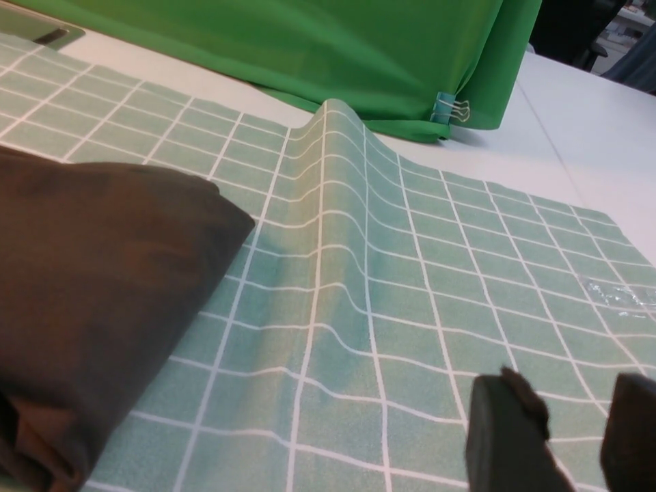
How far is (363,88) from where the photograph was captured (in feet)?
2.267

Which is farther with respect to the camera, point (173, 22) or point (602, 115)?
point (602, 115)

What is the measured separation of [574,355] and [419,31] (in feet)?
1.250

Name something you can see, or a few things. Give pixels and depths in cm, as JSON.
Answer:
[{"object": "shirt", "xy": [35, 260], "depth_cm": 29.0}, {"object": "ridge", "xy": [335, 206], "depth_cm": 47.2}]

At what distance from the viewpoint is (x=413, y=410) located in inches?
13.56

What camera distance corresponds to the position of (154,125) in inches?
21.51

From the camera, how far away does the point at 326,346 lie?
0.357 metres

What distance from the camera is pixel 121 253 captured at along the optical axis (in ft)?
1.046

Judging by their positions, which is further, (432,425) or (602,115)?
(602,115)

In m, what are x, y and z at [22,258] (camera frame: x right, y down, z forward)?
(-0.140, 0.006, 0.288)

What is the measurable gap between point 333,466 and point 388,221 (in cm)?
26.8

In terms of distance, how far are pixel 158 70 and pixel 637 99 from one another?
1.025 meters

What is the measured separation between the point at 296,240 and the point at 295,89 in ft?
0.956

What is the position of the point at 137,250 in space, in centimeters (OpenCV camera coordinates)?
(-10.0, 0.2, 32.6)

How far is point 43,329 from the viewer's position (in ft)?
0.840

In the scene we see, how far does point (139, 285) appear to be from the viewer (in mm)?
305

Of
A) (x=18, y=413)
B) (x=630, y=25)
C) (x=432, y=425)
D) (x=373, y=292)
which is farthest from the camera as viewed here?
(x=630, y=25)

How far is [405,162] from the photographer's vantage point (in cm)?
64.6
